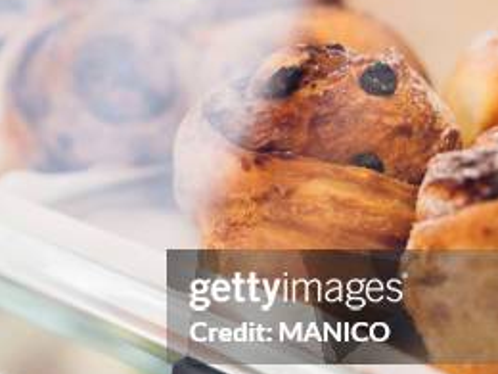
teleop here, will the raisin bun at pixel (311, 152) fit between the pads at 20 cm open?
yes
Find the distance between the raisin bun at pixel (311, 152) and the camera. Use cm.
roughly 61.1 cm
